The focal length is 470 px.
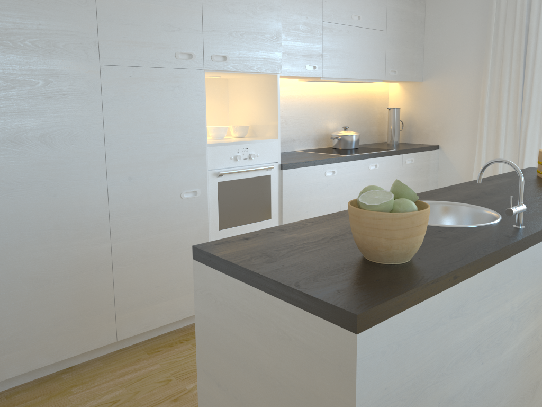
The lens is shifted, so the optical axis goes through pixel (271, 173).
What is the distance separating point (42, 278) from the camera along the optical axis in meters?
2.23

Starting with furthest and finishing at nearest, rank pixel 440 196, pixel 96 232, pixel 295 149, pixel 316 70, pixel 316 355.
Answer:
pixel 295 149
pixel 316 70
pixel 96 232
pixel 440 196
pixel 316 355

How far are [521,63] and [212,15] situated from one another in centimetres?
256

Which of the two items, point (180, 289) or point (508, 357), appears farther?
point (180, 289)

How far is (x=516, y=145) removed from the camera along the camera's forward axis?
3.84m

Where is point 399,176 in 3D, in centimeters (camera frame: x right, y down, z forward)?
(111, 2, 407)

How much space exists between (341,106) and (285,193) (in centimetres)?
149

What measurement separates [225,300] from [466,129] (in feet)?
11.8

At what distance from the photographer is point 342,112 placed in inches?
173

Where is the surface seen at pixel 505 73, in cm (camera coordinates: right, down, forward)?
(193, -82, 384)

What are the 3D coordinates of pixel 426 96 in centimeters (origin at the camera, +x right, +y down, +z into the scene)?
(149, -75, 450)

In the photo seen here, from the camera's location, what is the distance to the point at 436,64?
14.4 feet

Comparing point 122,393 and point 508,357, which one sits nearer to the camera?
point 508,357

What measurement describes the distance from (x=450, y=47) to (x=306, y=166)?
2.00 meters

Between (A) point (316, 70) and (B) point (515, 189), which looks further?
(A) point (316, 70)

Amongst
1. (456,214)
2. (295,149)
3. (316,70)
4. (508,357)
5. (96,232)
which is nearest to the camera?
(508,357)

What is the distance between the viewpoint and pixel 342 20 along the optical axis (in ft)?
12.1

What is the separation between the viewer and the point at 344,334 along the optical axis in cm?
92

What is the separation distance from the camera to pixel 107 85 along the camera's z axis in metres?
2.34

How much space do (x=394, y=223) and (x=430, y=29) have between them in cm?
379

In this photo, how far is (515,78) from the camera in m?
3.81

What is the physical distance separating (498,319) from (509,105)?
3003mm

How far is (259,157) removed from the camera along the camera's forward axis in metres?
3.05
